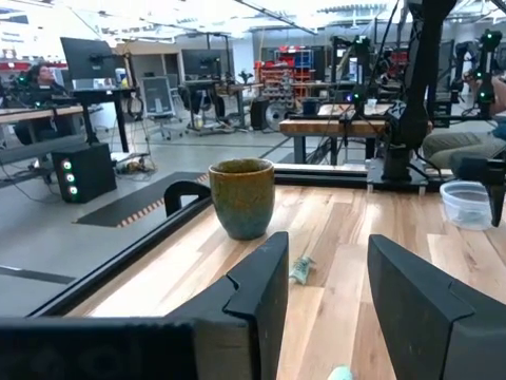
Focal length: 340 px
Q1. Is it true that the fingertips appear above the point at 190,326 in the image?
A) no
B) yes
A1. B

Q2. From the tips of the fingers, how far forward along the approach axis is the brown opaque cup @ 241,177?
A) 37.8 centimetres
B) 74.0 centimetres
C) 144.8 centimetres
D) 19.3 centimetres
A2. A

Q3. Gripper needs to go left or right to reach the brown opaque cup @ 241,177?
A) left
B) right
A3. A

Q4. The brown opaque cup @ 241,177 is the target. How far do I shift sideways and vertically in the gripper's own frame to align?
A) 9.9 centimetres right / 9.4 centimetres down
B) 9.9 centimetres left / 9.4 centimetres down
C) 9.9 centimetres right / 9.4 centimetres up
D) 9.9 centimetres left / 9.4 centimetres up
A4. B

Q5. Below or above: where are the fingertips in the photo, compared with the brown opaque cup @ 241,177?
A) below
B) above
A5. A

